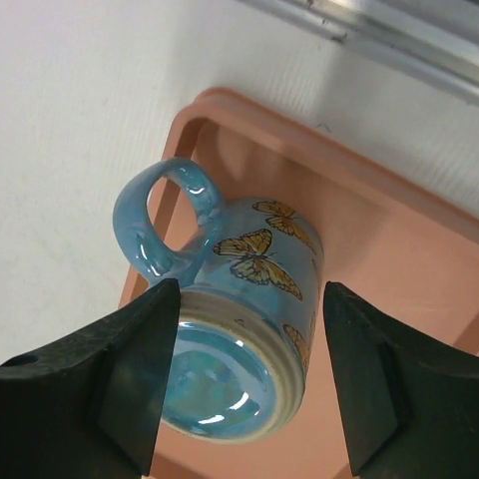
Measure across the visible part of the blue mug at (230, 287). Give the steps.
Real span ≈ 12.4 cm
Edges: (200, 168), (267, 433)
Span in the image = √((267 - 200)² + (433 - 168)²) = 273 px
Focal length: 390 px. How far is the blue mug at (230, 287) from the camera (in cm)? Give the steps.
Depth = focal length · real span / span in the image = 390 · 12.4 / 273 = 17.7 cm
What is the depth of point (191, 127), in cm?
22.5
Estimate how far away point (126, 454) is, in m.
0.09
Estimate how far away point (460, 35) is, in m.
0.22
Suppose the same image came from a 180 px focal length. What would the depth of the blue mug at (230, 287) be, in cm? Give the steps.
Depth = focal length · real span / span in the image = 180 · 12.4 / 273 = 8.2 cm
